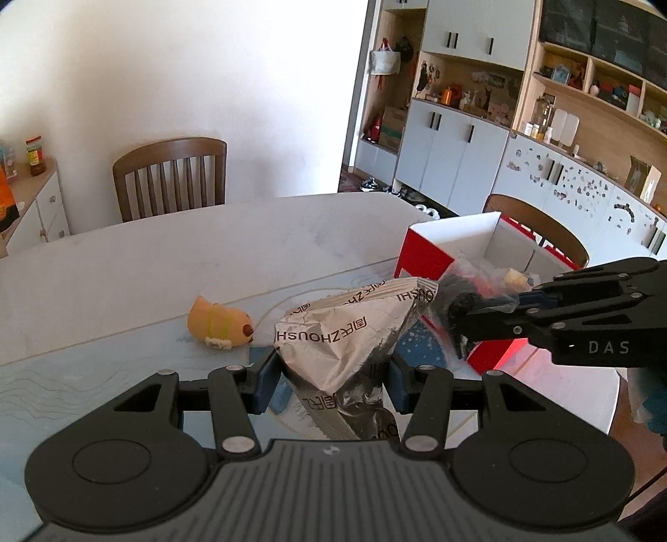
- Say the depth of the pale marble-look table at (125, 267).
- 430 mm
- closer one? the spot at (291, 40) / the small orange plush toy at (219, 325)
- the small orange plush toy at (219, 325)
- Judging from the image, how far is the small orange plush toy at (219, 325) from the spot at (202, 246)?
- 235 mm
- Tell me the distance between the pale marble-look table at (125, 267) and the spot at (450, 324).
- 478 mm
- Measure how far the spot at (478, 294) and the spot at (291, 40) are from each other.
- 1287 mm
- how far apart the spot at (437, 97) and the spot at (470, 147)
- 694 mm
- So how far away from us is the spot at (450, 324) in this picture?
- 190 mm
